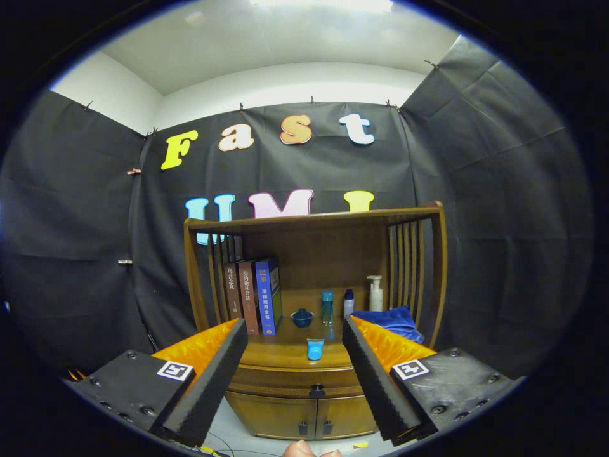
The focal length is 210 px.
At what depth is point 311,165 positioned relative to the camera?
1110 millimetres

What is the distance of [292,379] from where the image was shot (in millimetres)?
359

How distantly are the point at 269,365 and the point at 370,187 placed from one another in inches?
40.63

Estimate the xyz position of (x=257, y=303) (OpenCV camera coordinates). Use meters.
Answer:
(-0.138, 0.257, 0.572)

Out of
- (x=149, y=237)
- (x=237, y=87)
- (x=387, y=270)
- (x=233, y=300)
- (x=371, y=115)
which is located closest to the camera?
(x=233, y=300)

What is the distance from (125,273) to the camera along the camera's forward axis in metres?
0.917

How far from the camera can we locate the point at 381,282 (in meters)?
0.699

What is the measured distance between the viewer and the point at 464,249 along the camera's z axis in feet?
2.549

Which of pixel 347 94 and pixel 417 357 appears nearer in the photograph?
pixel 417 357

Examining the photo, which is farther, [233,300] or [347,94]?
[347,94]

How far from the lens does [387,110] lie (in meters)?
1.185

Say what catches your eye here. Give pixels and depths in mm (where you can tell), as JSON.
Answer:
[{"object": "small blue cup", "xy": [315, 348], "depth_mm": 429}, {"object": "dark blue lidded bowl", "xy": [302, 318], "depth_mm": 599}, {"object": "wooden cabinet", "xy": [290, 415]}, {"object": "slim blue bottle", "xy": [327, 306], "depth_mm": 614}, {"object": "white pump bottle", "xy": [375, 292], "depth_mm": 612}, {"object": "folded blue cloth", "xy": [392, 321], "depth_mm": 452}]

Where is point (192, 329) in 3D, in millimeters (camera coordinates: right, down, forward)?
(-691, 712, 1009)

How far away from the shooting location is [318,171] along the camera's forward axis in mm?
1101

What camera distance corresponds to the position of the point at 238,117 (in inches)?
47.24

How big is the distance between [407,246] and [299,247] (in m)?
0.367

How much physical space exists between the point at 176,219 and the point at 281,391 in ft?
3.792

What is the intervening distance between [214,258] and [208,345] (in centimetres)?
47.0
